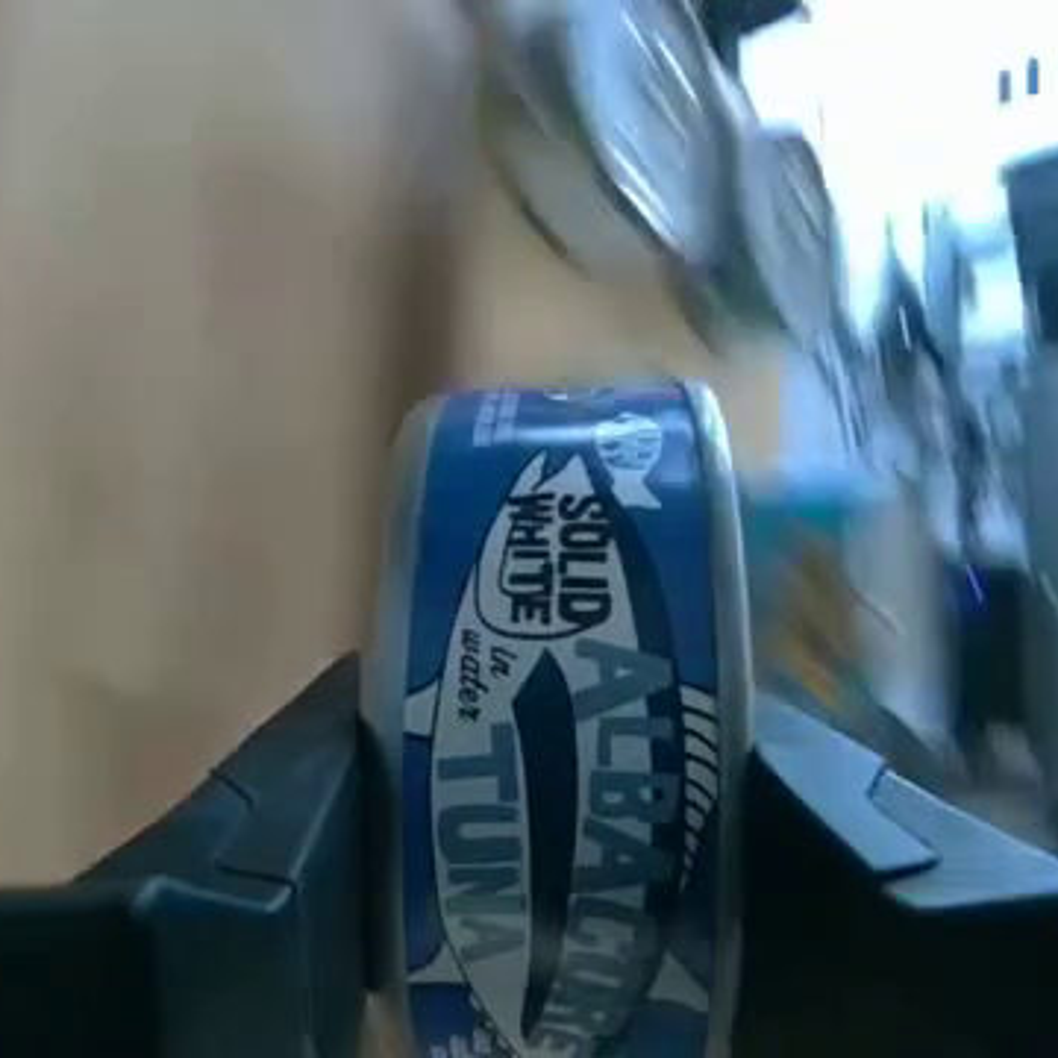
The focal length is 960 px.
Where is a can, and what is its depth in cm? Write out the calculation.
Position in the image: (553, 695)
Edges: (365, 720), (747, 720)
Apparent size = 747 − 365 = 382 px
Actual size ≈ 3.2 cm
Depth = focal length × actual size / apparent size = 960 × 3.2 / 382 = 8.0 cm
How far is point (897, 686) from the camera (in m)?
0.294
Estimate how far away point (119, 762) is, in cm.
22.3
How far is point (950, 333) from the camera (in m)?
3.211
